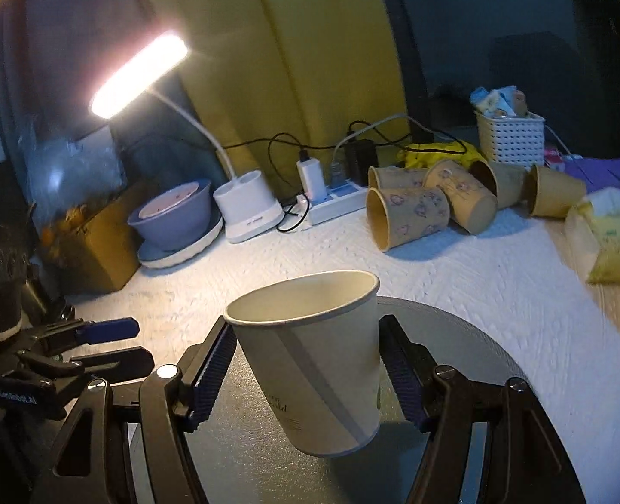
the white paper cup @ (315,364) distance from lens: 8 centimeters
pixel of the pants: not in view
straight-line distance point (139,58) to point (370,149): 34 centimeters
